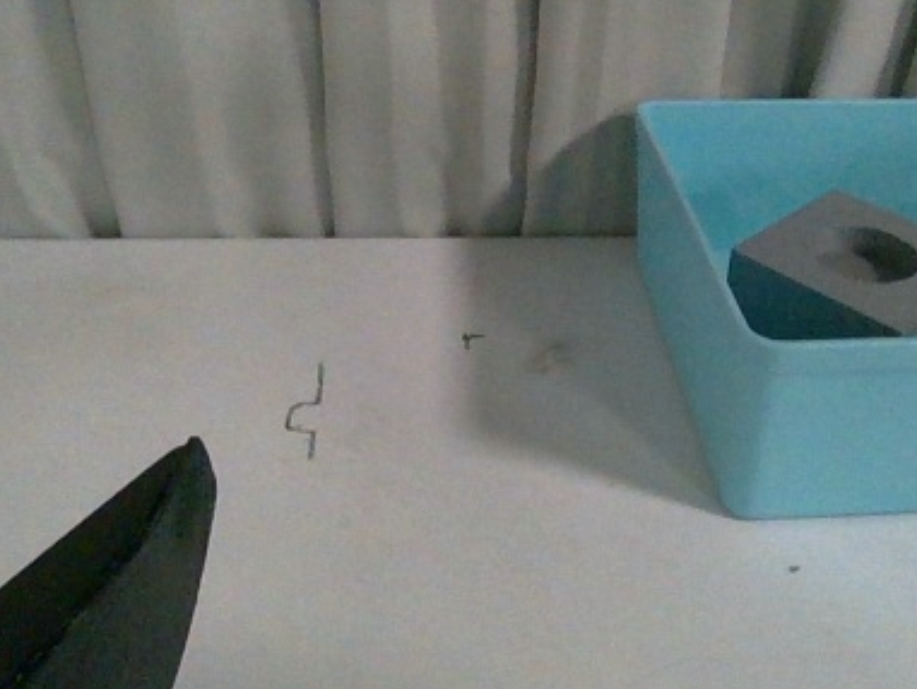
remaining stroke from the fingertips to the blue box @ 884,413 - 22.1cm
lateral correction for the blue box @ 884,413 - right
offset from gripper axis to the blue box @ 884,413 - right: 14.6cm / down: 17.7cm
